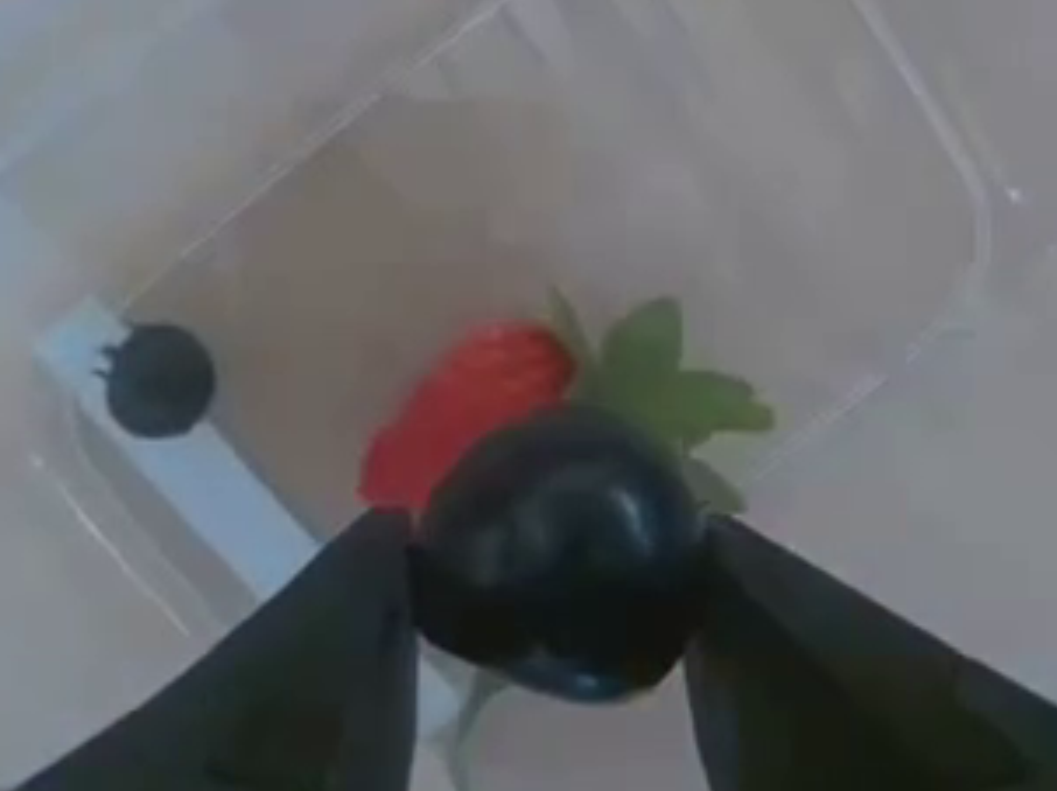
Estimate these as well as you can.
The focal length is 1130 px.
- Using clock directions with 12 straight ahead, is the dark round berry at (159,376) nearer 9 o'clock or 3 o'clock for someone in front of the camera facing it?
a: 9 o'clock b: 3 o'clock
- b
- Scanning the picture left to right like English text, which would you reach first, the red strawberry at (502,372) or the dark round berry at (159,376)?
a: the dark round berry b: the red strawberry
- a
